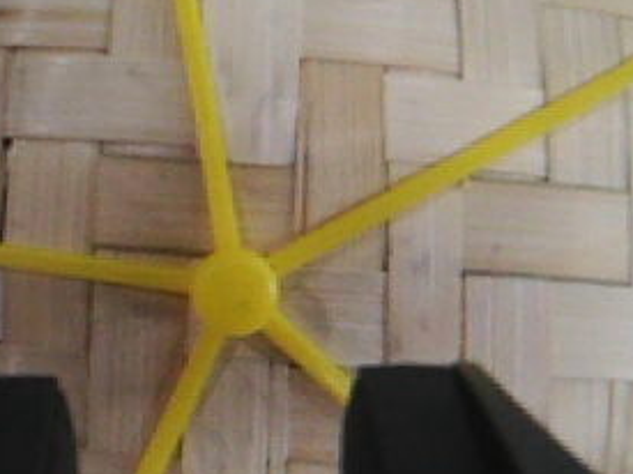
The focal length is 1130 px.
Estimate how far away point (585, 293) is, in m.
0.19
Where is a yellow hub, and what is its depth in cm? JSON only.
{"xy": [233, 288], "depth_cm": 18.6}
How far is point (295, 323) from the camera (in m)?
0.19
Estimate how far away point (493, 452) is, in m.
0.10
